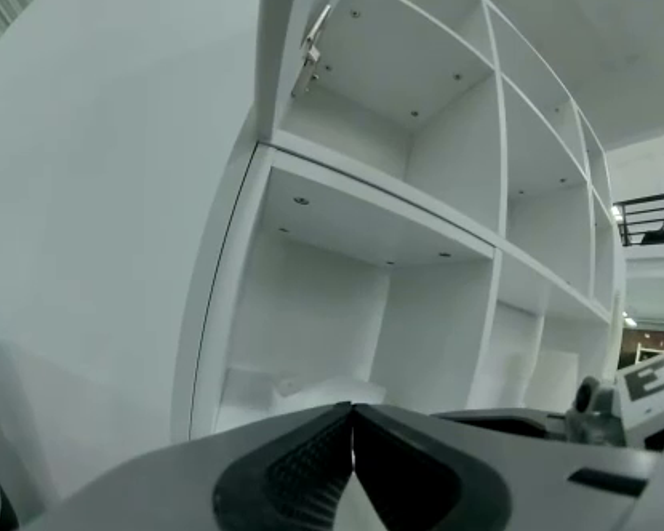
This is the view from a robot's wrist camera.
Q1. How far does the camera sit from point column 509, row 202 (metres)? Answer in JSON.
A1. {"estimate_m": 0.63}

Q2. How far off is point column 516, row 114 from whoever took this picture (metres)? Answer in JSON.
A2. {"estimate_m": 0.36}

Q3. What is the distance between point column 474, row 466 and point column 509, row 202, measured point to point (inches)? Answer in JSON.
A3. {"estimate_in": 32}

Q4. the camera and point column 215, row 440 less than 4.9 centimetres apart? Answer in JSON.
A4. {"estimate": false}

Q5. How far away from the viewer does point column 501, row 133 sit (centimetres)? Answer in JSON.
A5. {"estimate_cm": 28}

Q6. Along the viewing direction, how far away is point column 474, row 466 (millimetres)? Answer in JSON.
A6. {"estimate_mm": 46}

